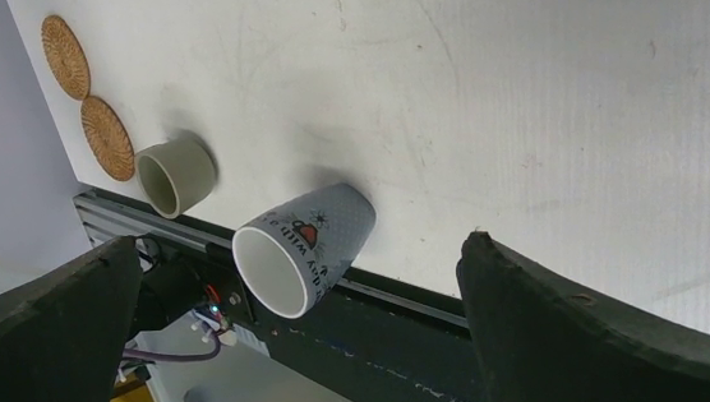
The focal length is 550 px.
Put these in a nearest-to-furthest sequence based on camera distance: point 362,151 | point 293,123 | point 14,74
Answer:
1. point 362,151
2. point 293,123
3. point 14,74

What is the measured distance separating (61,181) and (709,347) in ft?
2.863

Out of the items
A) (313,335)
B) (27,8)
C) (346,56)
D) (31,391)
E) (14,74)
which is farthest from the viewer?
(14,74)

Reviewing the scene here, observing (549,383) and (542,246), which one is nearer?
(549,383)

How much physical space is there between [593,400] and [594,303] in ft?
0.061

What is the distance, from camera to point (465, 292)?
0.484 feet

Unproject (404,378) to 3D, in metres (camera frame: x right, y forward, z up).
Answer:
(0.039, 0.469, -0.147)

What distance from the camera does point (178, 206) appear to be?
475 mm

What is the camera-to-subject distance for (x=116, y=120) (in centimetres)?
58.9

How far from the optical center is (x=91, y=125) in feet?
2.083

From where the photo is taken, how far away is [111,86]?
56.8cm

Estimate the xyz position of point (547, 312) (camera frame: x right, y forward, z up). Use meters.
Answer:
(0.033, 0.100, -0.019)

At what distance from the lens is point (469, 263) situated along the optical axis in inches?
5.66

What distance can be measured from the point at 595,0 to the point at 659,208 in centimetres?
10.3

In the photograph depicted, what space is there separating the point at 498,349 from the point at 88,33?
56.9 cm

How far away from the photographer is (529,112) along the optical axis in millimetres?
293

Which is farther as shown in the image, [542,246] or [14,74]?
[14,74]

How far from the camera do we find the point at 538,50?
0.275 m

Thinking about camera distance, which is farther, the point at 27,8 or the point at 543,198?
the point at 27,8

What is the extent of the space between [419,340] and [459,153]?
0.171 m

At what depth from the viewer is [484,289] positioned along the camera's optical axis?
13.2 cm

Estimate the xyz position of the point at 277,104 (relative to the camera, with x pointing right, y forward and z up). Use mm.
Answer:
(-59, 412, 74)

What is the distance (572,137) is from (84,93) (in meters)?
0.542
